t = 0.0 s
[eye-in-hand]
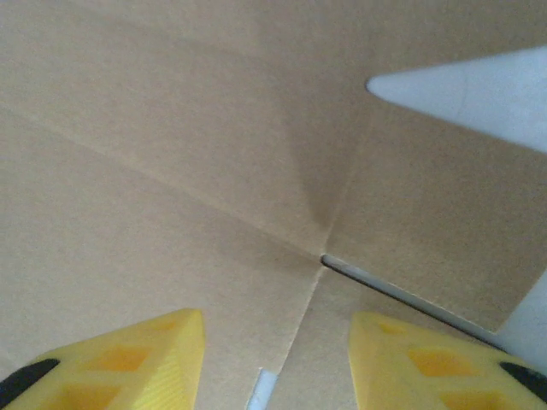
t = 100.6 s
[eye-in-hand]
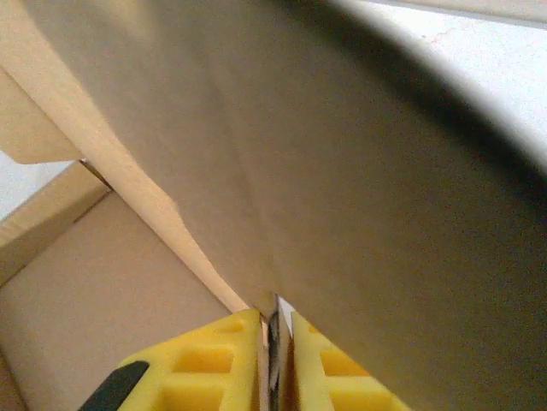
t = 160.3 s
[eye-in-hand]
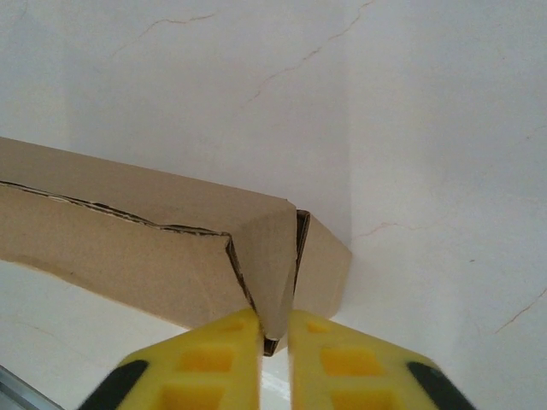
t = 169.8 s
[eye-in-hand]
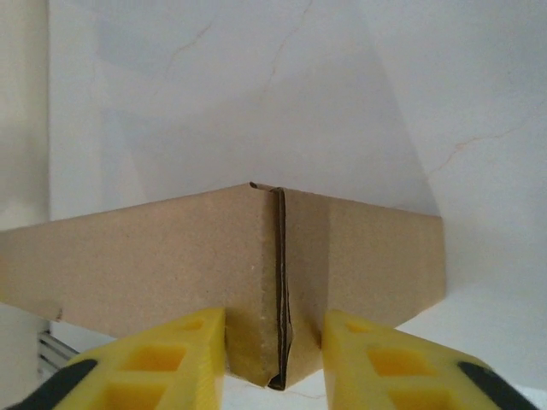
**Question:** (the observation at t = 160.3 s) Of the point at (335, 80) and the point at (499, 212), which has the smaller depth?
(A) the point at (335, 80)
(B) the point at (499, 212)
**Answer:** B

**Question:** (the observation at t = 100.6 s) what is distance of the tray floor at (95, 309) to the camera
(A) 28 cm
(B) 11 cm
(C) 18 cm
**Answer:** A

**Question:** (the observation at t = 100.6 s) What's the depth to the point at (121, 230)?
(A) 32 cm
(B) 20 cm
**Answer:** A

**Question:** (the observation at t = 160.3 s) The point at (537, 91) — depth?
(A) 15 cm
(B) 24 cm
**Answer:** B

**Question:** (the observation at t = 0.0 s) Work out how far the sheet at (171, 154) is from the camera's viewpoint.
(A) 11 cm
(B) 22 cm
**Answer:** A

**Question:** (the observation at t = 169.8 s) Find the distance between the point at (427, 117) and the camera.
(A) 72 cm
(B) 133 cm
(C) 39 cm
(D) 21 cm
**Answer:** D

